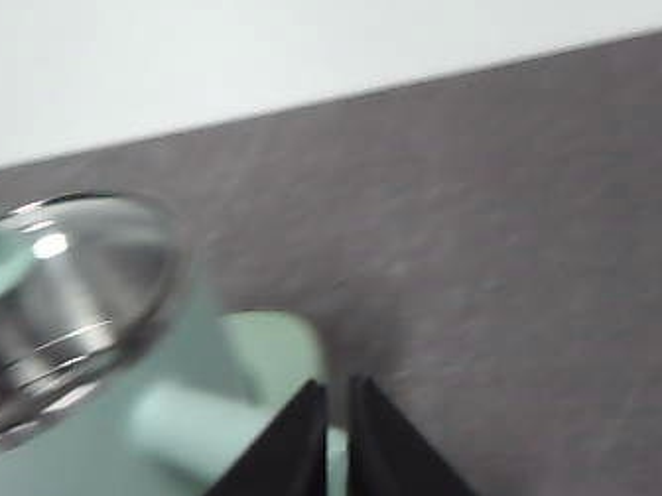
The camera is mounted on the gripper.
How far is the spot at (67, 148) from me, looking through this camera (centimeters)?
87.4 centimeters.

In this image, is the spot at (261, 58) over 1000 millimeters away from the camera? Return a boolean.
False

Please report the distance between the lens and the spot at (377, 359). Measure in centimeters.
48.2 centimeters.

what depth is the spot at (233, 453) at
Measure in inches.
11.4 inches.

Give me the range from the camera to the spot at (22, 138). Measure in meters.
0.876 meters.

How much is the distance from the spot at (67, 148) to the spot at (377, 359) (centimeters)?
50.9 centimeters.

